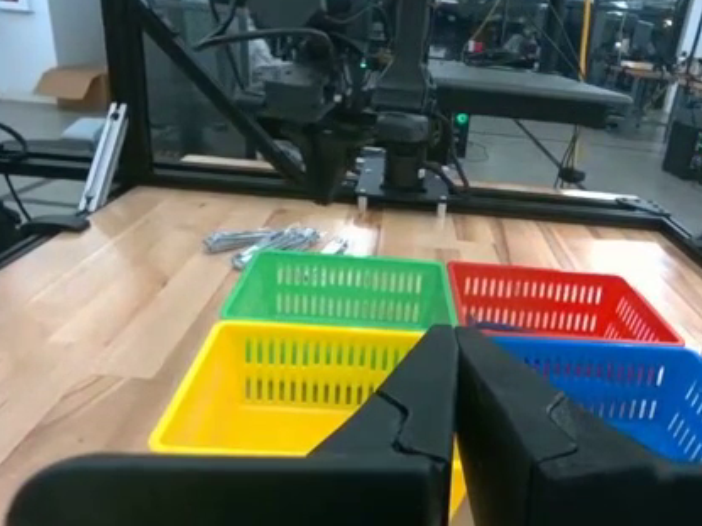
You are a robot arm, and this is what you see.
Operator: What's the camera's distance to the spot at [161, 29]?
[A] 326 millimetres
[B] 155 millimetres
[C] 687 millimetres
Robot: C
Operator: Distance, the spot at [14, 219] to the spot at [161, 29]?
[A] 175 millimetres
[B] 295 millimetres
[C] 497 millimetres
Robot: B
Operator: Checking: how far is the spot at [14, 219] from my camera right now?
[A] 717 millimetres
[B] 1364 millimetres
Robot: A
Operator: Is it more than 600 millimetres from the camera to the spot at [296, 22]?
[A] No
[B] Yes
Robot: A
